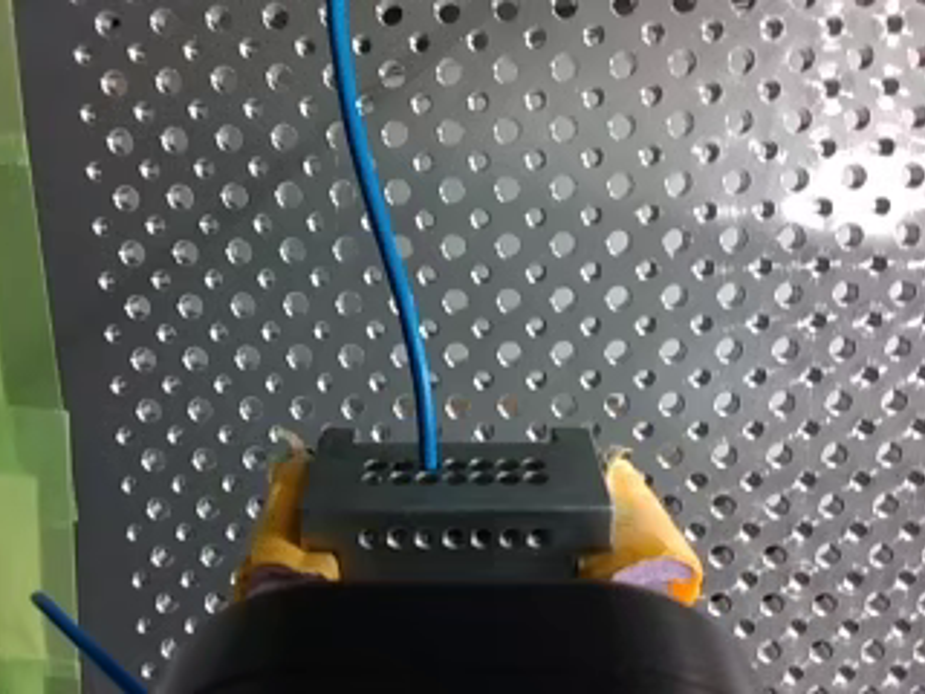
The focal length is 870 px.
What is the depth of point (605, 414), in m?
0.329
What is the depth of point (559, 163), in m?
0.310
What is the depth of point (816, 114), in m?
0.303
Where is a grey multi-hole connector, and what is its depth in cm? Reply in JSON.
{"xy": [489, 519], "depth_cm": 11.3}
